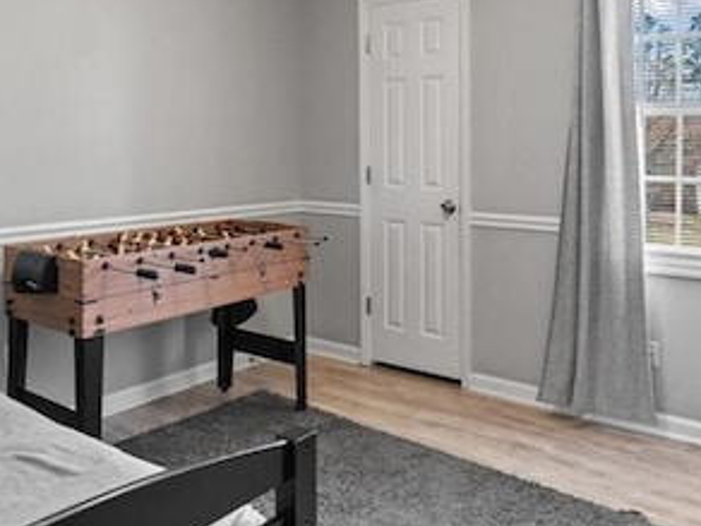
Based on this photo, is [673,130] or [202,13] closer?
[673,130]

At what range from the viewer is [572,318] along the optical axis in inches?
133

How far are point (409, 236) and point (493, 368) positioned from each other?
904 mm

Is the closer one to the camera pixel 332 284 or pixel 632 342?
pixel 632 342

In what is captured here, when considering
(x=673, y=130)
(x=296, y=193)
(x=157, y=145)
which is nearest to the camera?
(x=673, y=130)

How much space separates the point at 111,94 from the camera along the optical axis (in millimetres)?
3723

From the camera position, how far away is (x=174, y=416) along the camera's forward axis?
377cm

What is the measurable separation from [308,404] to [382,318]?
2.58ft

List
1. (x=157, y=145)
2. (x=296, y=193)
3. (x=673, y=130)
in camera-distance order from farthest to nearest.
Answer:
(x=296, y=193) → (x=157, y=145) → (x=673, y=130)

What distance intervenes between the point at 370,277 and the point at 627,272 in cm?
169

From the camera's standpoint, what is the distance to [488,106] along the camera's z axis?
3686mm

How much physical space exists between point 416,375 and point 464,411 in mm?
605

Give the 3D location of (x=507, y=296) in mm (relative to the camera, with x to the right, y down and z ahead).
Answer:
(848, 174, 3742)

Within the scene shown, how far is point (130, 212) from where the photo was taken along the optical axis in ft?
12.7

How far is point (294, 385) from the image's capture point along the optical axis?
415 centimetres

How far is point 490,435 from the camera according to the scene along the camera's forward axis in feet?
10.9

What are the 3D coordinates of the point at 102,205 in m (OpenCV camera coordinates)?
(-1.19, -0.30, 3.75)

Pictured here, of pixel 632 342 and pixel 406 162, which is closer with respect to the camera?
pixel 632 342

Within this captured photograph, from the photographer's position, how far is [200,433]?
11.5ft

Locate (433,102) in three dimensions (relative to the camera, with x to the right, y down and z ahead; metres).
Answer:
(0.48, -0.91, 3.95)

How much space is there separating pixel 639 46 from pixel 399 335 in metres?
2.11

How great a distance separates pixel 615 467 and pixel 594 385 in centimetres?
47

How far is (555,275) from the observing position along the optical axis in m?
3.44
